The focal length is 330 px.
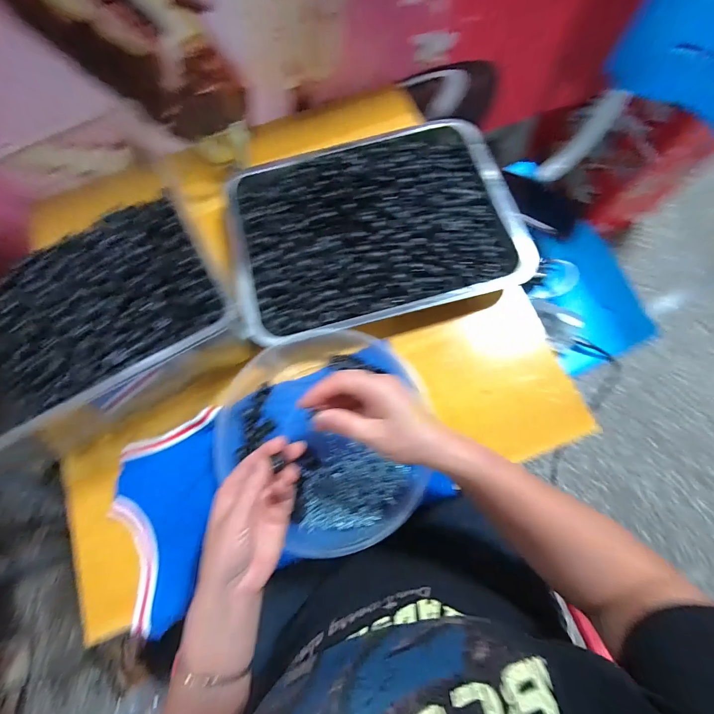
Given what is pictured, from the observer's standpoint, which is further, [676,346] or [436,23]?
[676,346]

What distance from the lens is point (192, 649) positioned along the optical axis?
269 mm

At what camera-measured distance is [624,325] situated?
572 mm

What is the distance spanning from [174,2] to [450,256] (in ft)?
1.516

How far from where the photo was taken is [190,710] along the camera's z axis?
0.259m

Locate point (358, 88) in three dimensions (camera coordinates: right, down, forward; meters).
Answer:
(0.002, -0.482, 0.601)

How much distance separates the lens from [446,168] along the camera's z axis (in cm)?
45.4

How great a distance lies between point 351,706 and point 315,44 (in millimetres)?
750

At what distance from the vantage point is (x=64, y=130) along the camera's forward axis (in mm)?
467

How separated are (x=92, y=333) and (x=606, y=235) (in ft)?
4.715

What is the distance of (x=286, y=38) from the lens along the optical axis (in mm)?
484

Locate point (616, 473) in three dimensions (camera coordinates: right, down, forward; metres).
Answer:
(0.699, 0.313, 0.902)

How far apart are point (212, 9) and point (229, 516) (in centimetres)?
60.2

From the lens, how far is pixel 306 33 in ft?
1.610

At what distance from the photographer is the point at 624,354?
3.033 feet

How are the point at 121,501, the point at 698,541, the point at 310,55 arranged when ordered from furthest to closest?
the point at 698,541 → the point at 310,55 → the point at 121,501

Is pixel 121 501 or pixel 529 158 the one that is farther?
pixel 529 158

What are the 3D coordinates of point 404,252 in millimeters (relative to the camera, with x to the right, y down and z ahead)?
(60, -132, 424)

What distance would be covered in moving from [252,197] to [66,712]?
4.310 feet

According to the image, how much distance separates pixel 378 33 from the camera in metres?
0.544

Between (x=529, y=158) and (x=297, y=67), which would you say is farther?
(x=529, y=158)

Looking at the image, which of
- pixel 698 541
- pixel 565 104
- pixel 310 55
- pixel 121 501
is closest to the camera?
pixel 121 501

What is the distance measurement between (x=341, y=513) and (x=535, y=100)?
0.865m
